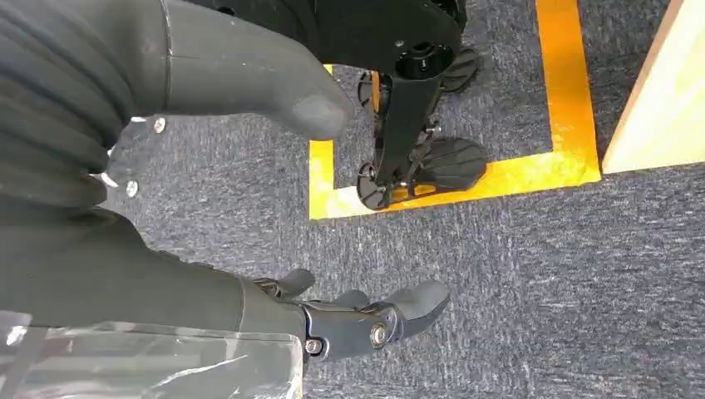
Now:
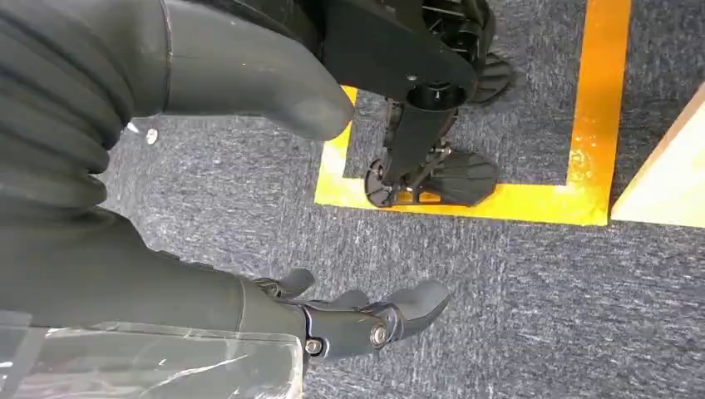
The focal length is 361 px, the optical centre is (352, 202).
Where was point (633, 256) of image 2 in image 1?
[633, 204]
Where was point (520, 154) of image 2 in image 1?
[502, 131]
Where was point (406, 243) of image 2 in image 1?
[410, 239]
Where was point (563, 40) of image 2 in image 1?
[519, 19]
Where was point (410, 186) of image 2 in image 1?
[403, 181]
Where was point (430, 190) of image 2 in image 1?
[423, 182]
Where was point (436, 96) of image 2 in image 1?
[423, 64]
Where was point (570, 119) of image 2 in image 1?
[543, 89]
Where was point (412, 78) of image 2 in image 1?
[400, 44]
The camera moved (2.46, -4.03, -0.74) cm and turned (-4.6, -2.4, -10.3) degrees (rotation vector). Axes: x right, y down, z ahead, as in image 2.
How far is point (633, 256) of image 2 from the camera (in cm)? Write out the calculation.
Match in image 1: (633, 204)
Lens distortion: small
Without the rotation = (633, 204) rotated by (4.6, 2.4, 10.3) degrees = (655, 228)
Disparity in y = 228 − 256 = -28 px
Pixels from centre = 228 − 202 = 26 px
Depth = (focal length × move down − pixels from centre × move ahead) ÷ disparity = (361 × (-4.03) − 26 × (-0.74)) ÷ (-28) = (-1454.83 − (-19.24)) ÷ (-28) = -1435.59 ÷ (-28) = 51.3 cm
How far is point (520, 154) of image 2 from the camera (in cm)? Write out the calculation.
Match in image 1: (502, 131)
Lens distortion: small
Without the rotation = (502, 131) rotated by (4.6, 2.4, 10.3) degrees = (536, 129)
Disparity in y = 129 − 154 = -25 px
Pixels from centre = 129 − 202 = -73 px
Depth = (focal length × move down − pixels from centre × move ahead) ÷ disparity = (361 × (-4.03) − (-73) × (-0.74)) ÷ (-25) = (-1454.83 − 54.02) ÷ (-25) = -1508.85 ÷ (-25) = 60.4 cm
